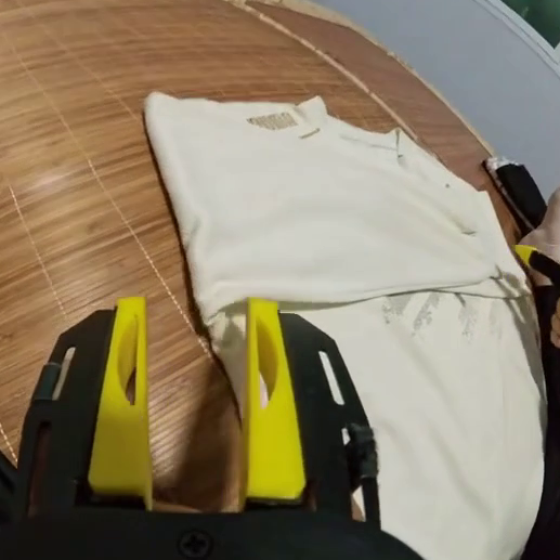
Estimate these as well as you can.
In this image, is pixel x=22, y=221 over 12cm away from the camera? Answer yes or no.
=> yes
